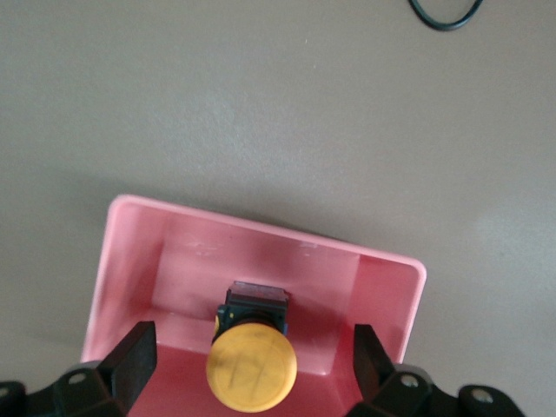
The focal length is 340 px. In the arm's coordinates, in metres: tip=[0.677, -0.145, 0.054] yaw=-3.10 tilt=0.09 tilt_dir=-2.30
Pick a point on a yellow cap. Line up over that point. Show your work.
Yellow cap: at (252, 364)
Where the gripper would land: (258, 332)
Error right in the picture ≈ -0.003 m
Error up in the picture ≈ -0.004 m
Picture right, in the arm's axes = (cos(yaw), sin(yaw)) = (cos(-3.10), sin(-3.10)) = (-0.999, -0.042)
Picture up, in the arm's axes = (-sin(yaw), cos(yaw)) = (0.042, -0.999)
Move = error right * picture right + error up * picture up = -0.003 * (-0.999, -0.042) + (-0.004) * (0.042, -0.999) = (0.003, 0.004) m
New position = tip + move = (0.677, -0.145) + (0.003, 0.004) = (0.680, -0.141) m
Length of the move = sqrt(0.003^2 + 0.004^2) = 0.005 m
Lined up already (within 0.02 m)? 0.005 < 0.02, so yes
